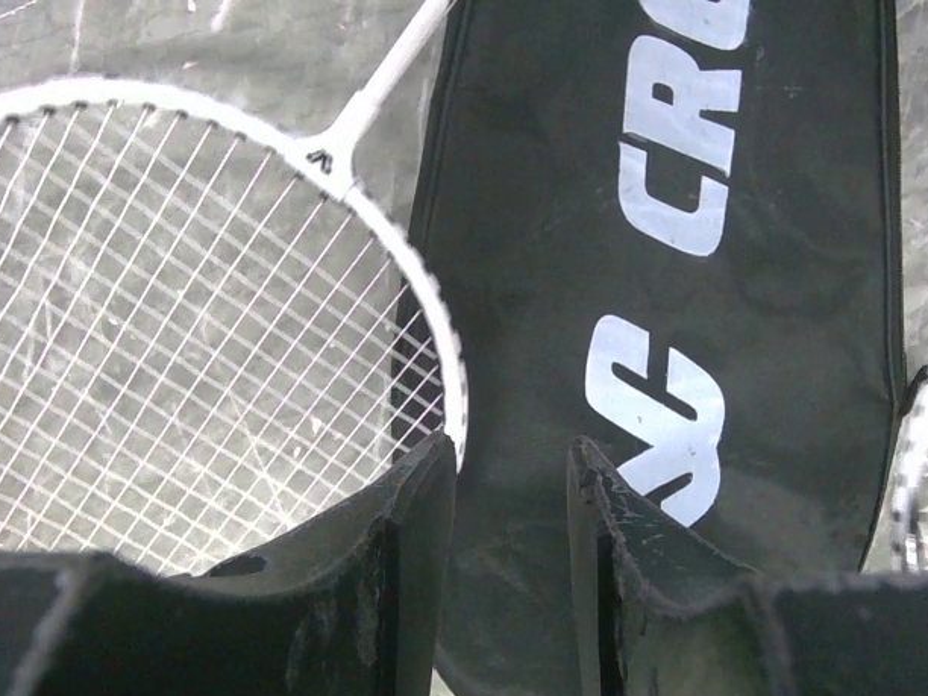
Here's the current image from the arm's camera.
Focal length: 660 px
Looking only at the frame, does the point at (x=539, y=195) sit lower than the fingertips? no
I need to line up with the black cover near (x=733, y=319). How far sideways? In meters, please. 0.093 m right
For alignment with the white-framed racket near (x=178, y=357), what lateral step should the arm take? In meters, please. 0.133 m left
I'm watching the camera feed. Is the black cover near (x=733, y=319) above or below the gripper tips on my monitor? above
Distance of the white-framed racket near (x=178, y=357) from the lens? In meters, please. 0.250 m
